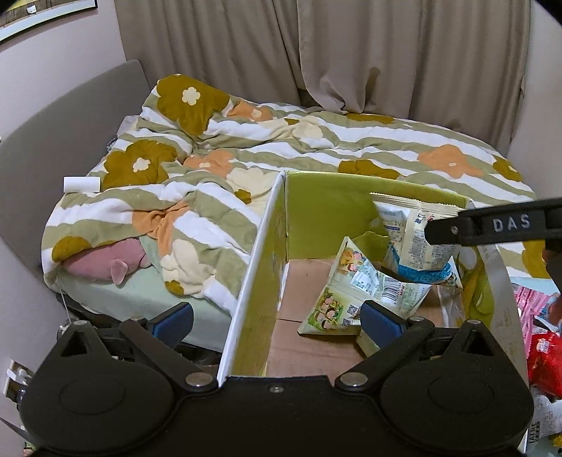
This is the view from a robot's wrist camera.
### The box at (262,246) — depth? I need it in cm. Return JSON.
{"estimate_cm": 21.9}

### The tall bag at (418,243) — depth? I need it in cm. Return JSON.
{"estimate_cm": 23.5}

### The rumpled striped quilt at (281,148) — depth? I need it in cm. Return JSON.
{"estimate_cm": 87.8}

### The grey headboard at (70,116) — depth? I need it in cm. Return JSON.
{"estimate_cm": 69.7}

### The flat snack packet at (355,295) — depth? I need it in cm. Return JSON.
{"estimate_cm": 24.2}

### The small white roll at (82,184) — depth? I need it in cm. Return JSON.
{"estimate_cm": 64.0}

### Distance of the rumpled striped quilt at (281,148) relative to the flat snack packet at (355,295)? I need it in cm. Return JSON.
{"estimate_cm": 74.6}

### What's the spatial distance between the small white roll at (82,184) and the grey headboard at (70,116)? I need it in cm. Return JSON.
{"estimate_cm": 37.8}

